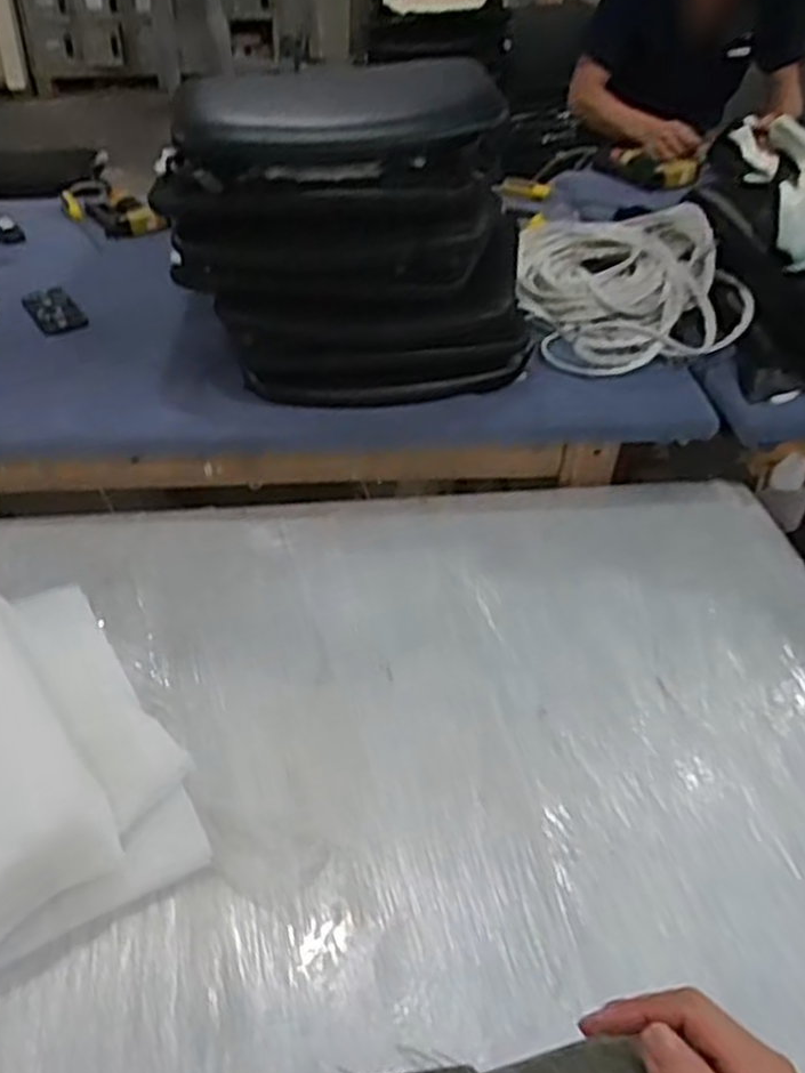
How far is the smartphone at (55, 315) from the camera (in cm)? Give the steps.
Opposite edges: (38, 290), (69, 334)
True size across the view ≈ 9.7 cm
Size in the image = √((69 - 38)² + (334 - 290)²) = 54 px
Focal length ≈ 870 px
Distance from the camera = focal length · true size / size in the image = 870 · 9.7 / 54 = 156.3 cm
